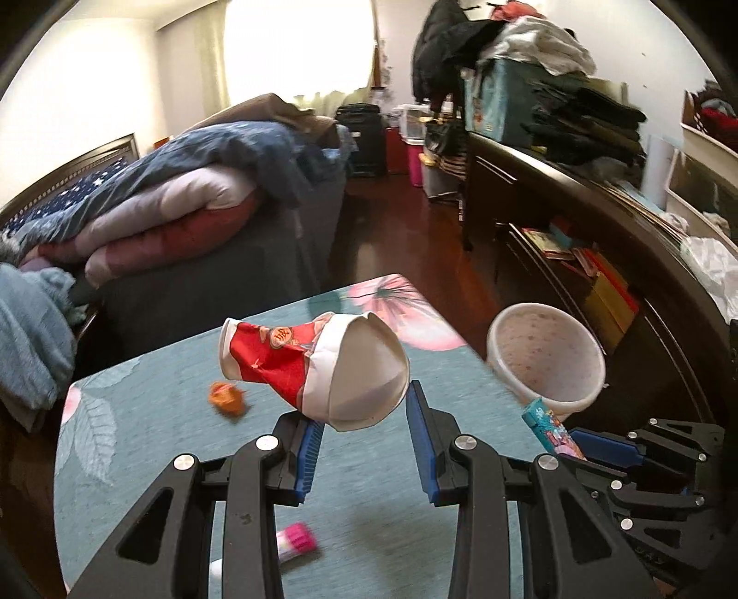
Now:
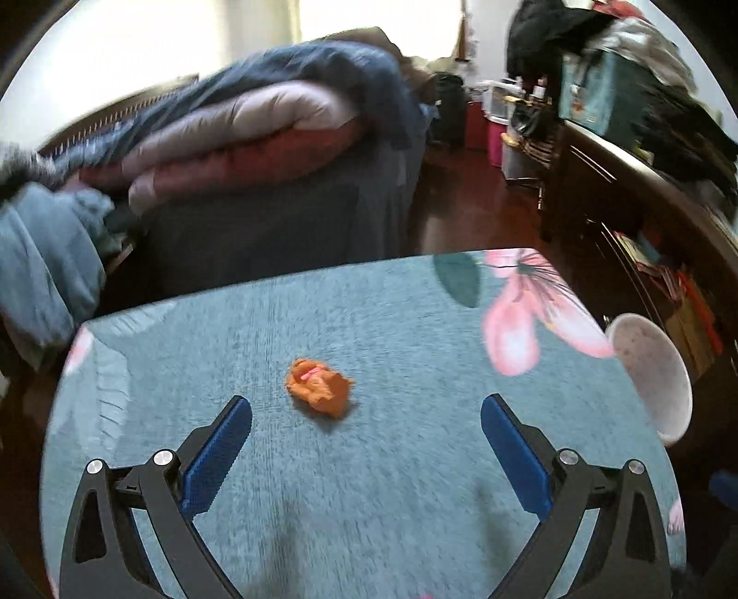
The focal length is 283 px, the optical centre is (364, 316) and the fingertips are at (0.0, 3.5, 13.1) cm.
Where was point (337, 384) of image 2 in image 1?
[234, 393]
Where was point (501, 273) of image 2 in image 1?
[360, 301]
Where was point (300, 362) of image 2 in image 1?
[215, 384]
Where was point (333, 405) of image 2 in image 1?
[232, 406]
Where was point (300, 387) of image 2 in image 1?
[214, 399]
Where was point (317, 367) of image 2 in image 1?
[225, 385]
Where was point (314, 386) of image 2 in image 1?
[222, 397]
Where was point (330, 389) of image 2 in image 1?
[231, 397]
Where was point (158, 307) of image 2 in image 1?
[127, 363]
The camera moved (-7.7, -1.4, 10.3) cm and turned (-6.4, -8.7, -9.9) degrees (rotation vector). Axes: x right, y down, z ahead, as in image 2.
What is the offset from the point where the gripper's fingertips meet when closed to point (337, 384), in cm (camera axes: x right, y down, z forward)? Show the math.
Same point in image 1: (234, 393)
Lens distortion: too large to triangulate
Depth ≈ 16.2 cm
Right of the camera = (x - centre x) × depth / focal length = (337 - 364) × 16.2 / 283 = -1.5 cm
Down from the camera = (y - centre y) × depth / focal length = (384 - 316) × 16.2 / 283 = 3.9 cm
From the fingertips = (right, down, depth) - fingertips = (-1.5, 3.9, 16.2) - (0.0, 3.5, 13.1) = (-1.5, 0.4, 3.1) cm
Is that point where the fingertips would close? no
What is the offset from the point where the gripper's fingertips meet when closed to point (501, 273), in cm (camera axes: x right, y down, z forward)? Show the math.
Same point in image 1: (360, 301)
Lens distortion: too large to triangulate
Depth ≈ 24.8 cm
Right of the camera ≈ 13.2 cm
Down from the camera ≈ -4.2 cm
From the fingertips = (right, down, depth) - fingertips = (13.2, -4.2, 24.8) - (0.0, 3.5, 13.1) = (13.2, -7.7, 11.7) cm
Is that point where the fingertips would close? no
